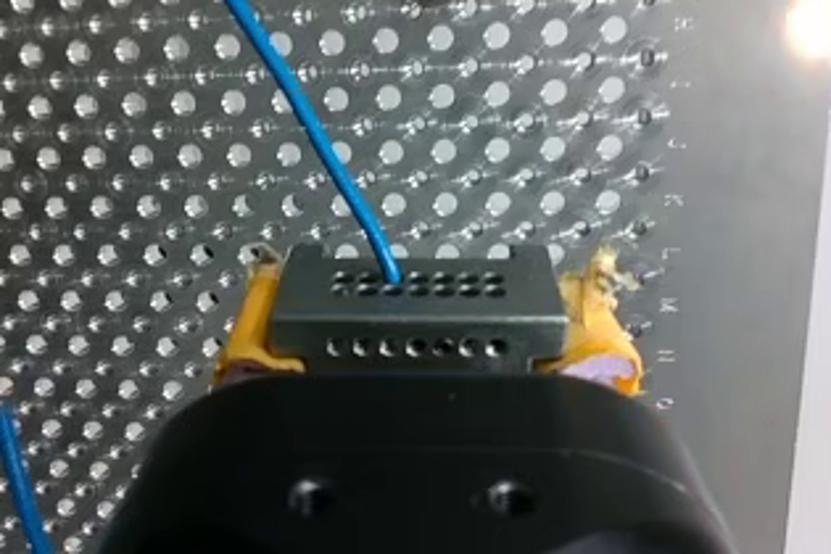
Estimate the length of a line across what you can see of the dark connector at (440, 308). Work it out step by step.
True size ≈ 4.3 cm
Endpoints: (273, 307), (563, 310)
Size in the image = √((563 − 273)² + (310 − 307)²) = 290 px
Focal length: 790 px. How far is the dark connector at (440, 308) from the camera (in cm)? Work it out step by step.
Distance = focal length × true size ÷ size in the image = 790 × 4.3 ÷ 290 = 11.7 cm
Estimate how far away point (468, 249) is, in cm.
30.5
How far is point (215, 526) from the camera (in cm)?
7.0
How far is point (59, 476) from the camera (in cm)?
36.3
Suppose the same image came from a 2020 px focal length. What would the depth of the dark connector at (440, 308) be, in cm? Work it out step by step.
Distance = focal length × true size ÷ size in the image = 2020 × 4.3 ÷ 290 = 30.0 cm
